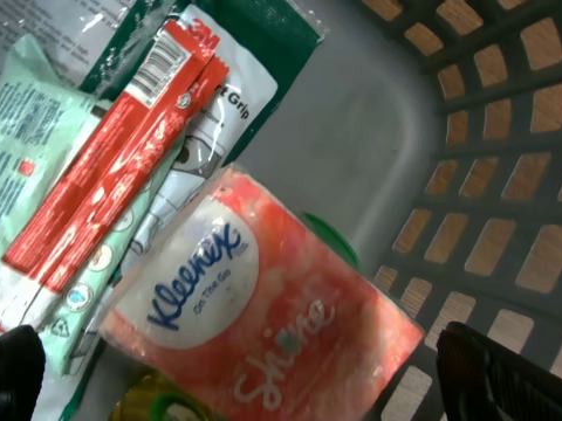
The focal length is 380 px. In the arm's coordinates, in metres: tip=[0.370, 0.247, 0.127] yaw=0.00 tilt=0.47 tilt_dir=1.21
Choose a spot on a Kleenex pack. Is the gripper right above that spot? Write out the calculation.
Kleenex pack: at (264, 310)
Spot straight below the gripper: (236, 345)
Offset right in the picture ~ 0.006 m
Offset up in the picture ~ 0.010 m
Picture right, in the arm's axes = (cos(yaw), sin(yaw)) = (cos(0.00), sin(0.00)) = (1.000, 0.000)
Picture up, in the arm's axes = (-sin(yaw), cos(yaw)) = (0.000, 1.000)
Move = offset right * picture right + offset up * picture up = 0.006 * (1.000, 0.000) + 0.010 * (0.000, 1.000) = (0.006, 0.010) m
New position = tip + move = (0.370, 0.247) + (0.006, 0.010) = (0.376, 0.257) m
Distance to move = sqrt(0.006**2 + 0.010**2) = 0.012 m
Lined up (within 0.02 m)? 0.012 < 0.02, so yes
